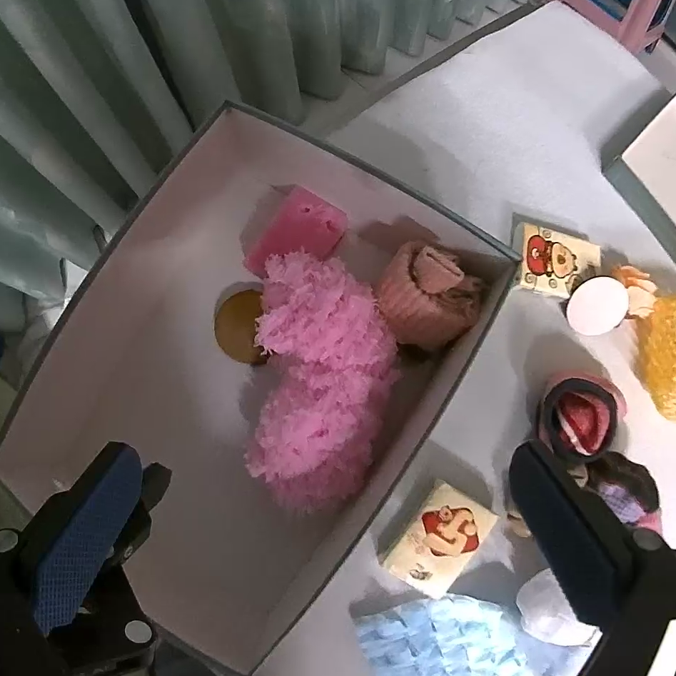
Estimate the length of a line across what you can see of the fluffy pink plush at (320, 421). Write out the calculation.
Physical size ≈ 15.3 cm
Opposite edges: (313, 509), (335, 259)
Size in the image = √((335 - 313)² + (509 - 259)²) = 251 px
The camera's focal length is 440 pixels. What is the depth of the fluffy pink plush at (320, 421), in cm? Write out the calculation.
Depth = focal length × physical size / size in the image = 440 × 15.3 / 251 = 26.8 cm
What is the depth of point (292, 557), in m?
0.280
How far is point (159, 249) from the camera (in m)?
0.281
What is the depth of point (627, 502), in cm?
22.8
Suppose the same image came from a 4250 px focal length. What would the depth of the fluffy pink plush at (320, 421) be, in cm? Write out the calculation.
Depth = focal length × physical size / size in the image = 4250 × 15.3 / 251 = 259.1 cm
